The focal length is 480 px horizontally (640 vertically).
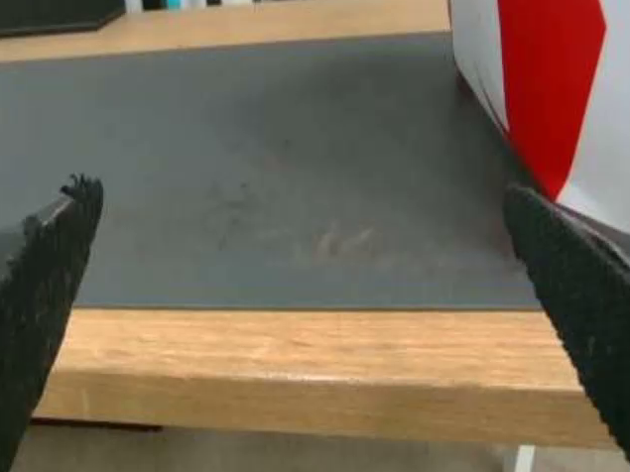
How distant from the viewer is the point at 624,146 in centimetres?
20.3

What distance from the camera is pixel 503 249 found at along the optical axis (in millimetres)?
256

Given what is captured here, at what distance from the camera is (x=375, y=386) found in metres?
0.205

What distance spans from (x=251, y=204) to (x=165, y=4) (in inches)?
31.22

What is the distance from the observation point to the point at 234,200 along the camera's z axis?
0.296 metres

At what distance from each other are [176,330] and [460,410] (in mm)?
125

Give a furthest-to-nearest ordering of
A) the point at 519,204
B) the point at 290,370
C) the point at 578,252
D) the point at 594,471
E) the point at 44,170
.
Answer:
the point at 594,471, the point at 44,170, the point at 290,370, the point at 519,204, the point at 578,252

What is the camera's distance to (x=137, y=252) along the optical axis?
0.260 m

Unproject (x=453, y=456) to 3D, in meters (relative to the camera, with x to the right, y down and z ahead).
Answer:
(0.299, 0.359, 1.113)

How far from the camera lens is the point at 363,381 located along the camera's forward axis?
0.204 metres

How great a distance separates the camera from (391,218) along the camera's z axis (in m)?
0.278

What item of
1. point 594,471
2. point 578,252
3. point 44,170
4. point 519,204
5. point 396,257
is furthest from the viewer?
point 594,471

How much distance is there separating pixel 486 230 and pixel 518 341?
6.4cm

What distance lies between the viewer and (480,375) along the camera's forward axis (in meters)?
0.205

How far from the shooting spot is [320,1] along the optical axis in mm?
746

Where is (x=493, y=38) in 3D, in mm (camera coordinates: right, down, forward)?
(91, -76, 252)

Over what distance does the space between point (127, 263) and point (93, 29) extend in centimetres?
56.2

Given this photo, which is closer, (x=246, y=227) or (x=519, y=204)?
(x=519, y=204)

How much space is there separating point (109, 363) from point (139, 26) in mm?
602

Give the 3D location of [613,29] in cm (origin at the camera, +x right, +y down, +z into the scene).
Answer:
(11.4, -6.0, 19.4)

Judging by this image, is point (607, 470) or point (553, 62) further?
point (607, 470)

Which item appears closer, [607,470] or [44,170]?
[44,170]

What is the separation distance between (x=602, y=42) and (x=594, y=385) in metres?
0.141
